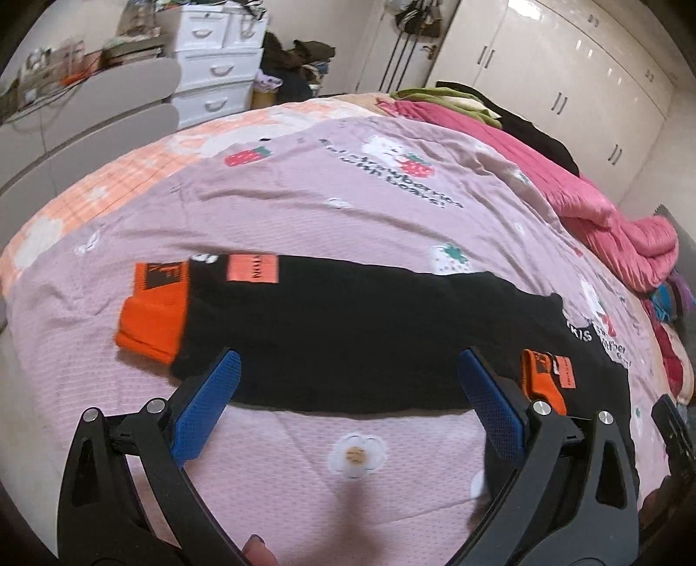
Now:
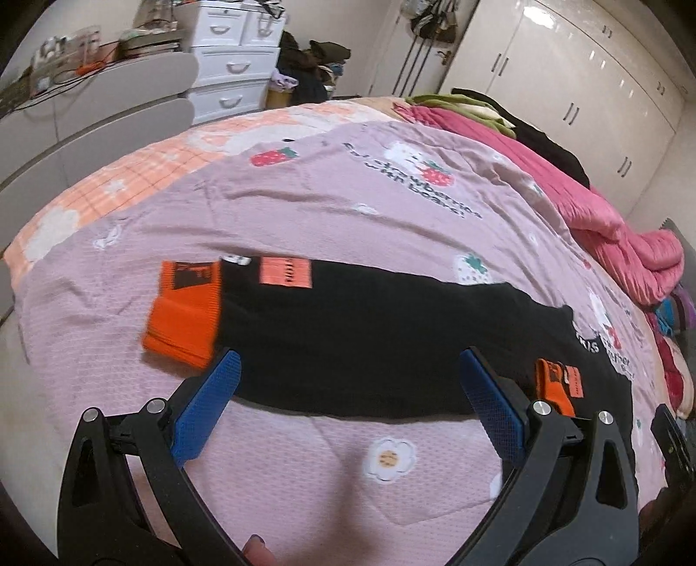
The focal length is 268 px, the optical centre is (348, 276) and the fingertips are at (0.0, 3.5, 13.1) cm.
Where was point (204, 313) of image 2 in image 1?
[173, 311]
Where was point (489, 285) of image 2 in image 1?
[468, 275]
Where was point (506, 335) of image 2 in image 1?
[488, 326]
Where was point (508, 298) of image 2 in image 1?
[490, 287]
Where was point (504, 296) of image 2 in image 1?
[486, 285]
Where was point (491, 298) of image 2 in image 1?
[472, 288]
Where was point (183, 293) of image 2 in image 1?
[153, 293]
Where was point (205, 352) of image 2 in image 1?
[173, 348]
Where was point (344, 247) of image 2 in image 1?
[315, 241]
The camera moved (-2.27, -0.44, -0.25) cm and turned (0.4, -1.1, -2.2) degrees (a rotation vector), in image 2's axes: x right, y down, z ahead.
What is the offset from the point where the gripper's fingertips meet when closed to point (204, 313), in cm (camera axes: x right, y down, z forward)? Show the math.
Match in image 1: (173, 311)
Lens distortion: too large to triangulate
Depth ≈ 16.0 cm
Right of the camera ≈ -9.6 cm
Down from the camera ≈ 2.5 cm
From the fingertips = (right, down, depth) - fingertips = (-9.6, 2.5, 16.0) - (0.0, 3.5, 13.1) = (-9.6, -1.0, 2.9) cm
Would closing now pinch that exact spot? no
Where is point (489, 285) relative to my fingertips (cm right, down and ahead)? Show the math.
Match in image 1: (468, 275)
Lens distortion: too large to triangulate
Depth ≈ 27.7 cm
Right of the camera ≈ 16.2 cm
Down from the camera ≈ 1.0 cm
From the fingertips = (right, down, depth) - fingertips = (16.2, 1.0, 27.7) - (0.0, 3.5, 13.1) = (16.2, -2.5, 14.6) cm
Would closing now pinch that exact spot? no
